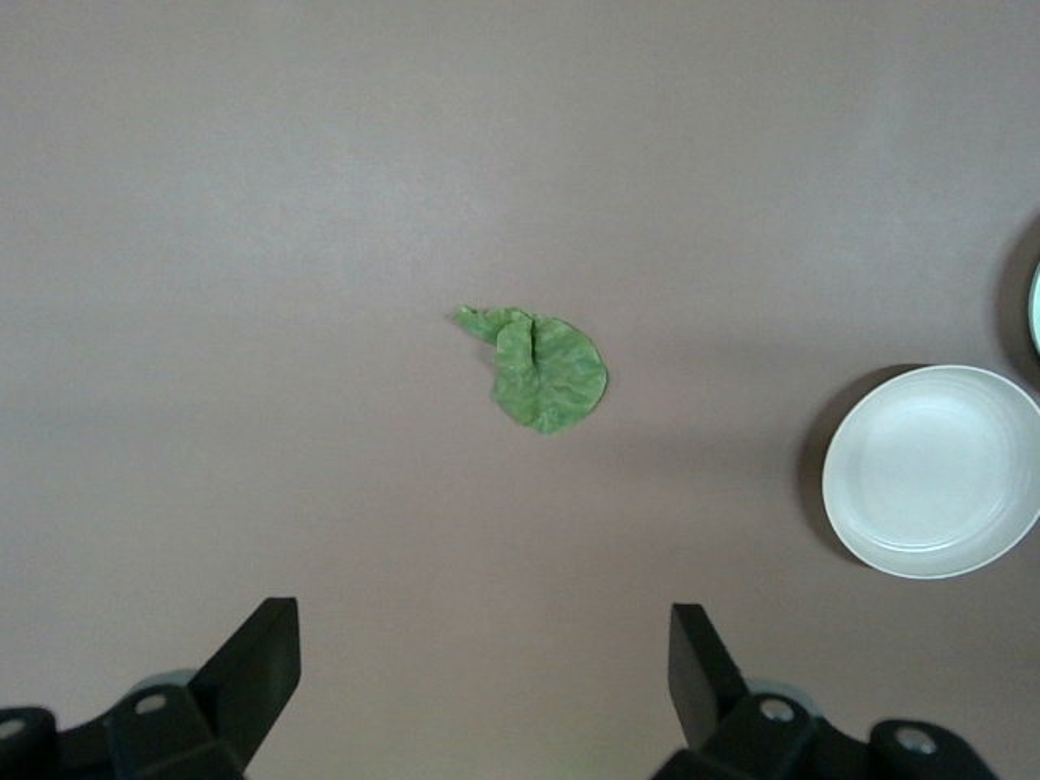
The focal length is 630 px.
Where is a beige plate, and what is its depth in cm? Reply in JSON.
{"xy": [931, 472], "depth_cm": 56.4}
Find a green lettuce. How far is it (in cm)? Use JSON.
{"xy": [543, 371], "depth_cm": 57.0}
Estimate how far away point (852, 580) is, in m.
0.599
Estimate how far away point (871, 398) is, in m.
0.544
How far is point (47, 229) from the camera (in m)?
0.577
